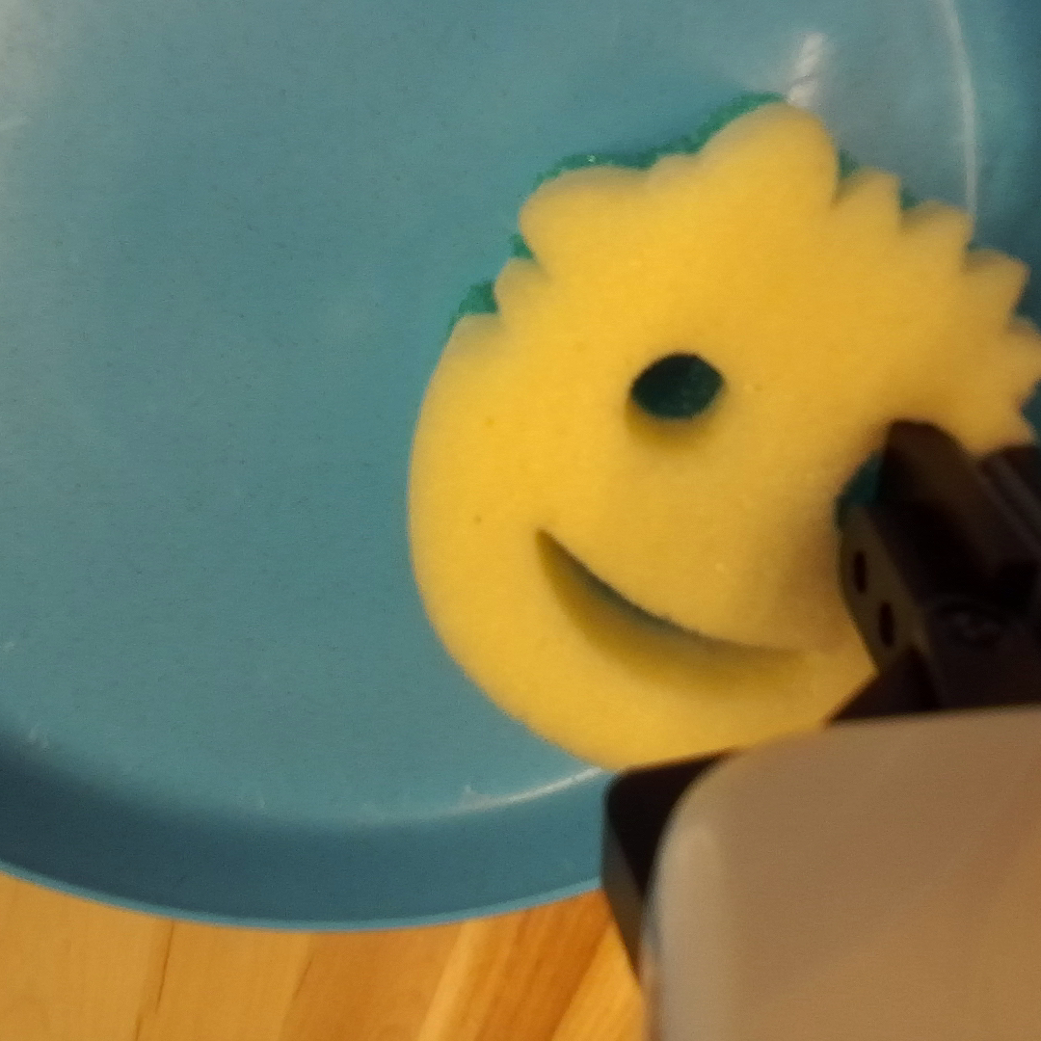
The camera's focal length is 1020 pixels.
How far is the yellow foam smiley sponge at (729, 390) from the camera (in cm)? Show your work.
Actual size ≈ 9.8 cm
Edge pixels: (511, 713), (877, 172)
Size in the image = √((877 − 511)² + (713 − 172)²) = 653 px
Depth = focal length × actual size ÷ size in the image = 1020 × 9.8 ÷ 653 = 15.3 cm
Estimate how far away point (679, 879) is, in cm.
7.2
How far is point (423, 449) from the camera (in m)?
0.156
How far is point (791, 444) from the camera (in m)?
0.150
